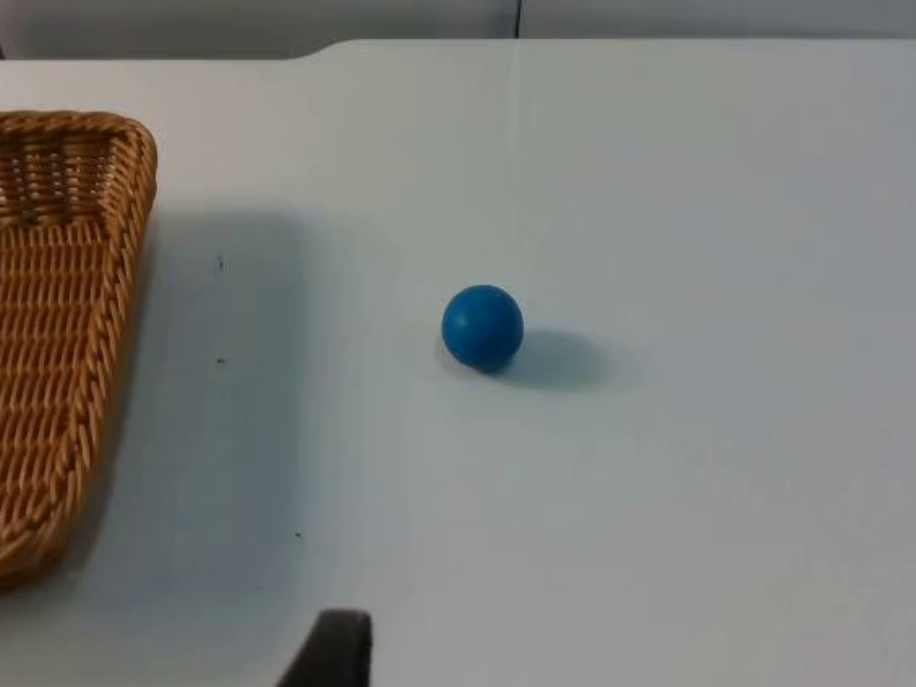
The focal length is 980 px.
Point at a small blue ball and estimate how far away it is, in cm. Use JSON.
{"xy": [480, 324], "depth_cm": 49.2}
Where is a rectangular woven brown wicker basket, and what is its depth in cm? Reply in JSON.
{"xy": [7, 324], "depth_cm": 53.2}
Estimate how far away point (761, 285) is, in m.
0.564
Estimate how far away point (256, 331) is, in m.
0.542
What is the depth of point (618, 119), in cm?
67.3
